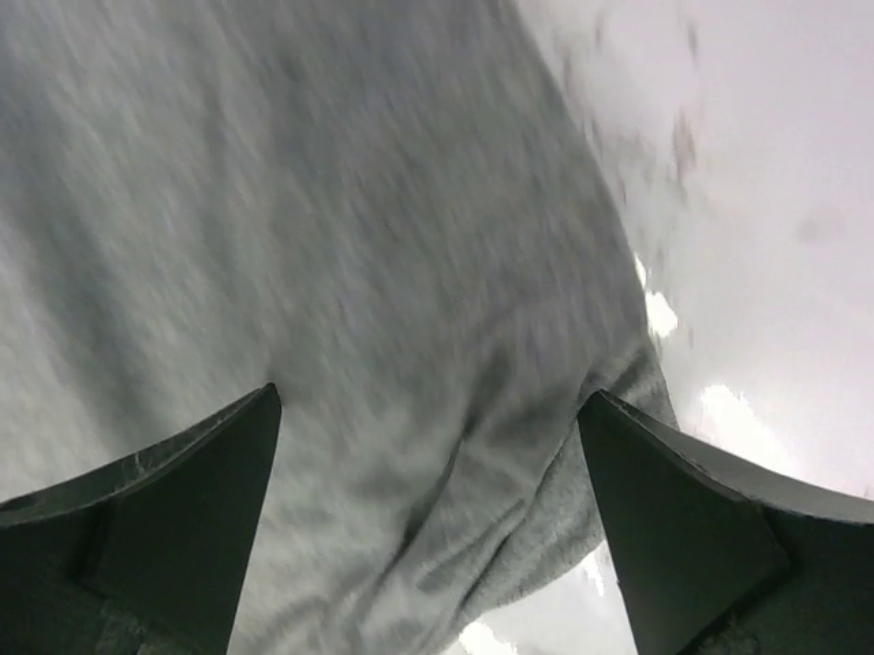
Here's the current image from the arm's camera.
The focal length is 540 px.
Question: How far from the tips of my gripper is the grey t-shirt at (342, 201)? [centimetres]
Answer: about 5.9 centimetres

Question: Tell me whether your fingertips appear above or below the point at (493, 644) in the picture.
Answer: above

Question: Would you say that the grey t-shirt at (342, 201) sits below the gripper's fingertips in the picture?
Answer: no

